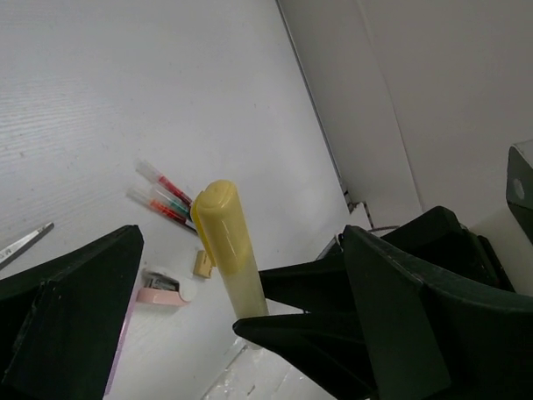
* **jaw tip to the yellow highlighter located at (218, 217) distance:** 0.5 inches
